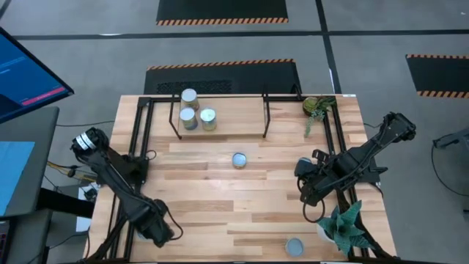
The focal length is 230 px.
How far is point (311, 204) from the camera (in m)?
0.72
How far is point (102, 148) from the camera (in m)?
0.65
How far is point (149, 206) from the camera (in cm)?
66.7
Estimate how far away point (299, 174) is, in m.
0.71
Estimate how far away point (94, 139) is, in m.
0.67
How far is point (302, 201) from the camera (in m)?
0.72
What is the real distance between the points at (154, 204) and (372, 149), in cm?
62.1
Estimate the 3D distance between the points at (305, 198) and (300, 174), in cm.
7.7
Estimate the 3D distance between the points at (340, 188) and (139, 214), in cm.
54.9
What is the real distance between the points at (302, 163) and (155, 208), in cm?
45.9
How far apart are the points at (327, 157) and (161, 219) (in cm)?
56.4
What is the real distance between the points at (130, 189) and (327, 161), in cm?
60.9
